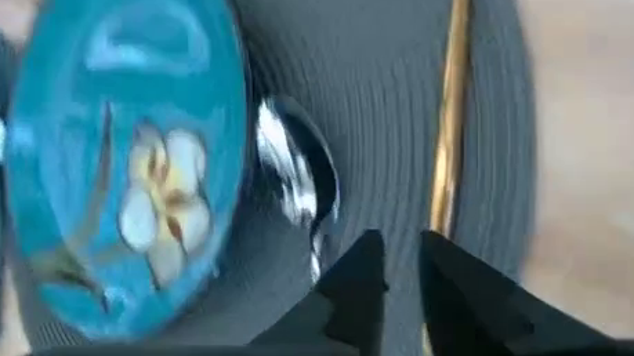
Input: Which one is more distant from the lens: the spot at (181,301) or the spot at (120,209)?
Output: the spot at (120,209)
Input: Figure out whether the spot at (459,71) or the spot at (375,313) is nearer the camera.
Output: the spot at (375,313)
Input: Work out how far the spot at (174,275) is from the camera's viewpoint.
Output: about 221 mm
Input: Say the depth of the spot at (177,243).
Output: about 227 mm
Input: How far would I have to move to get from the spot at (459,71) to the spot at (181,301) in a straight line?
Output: about 156 mm
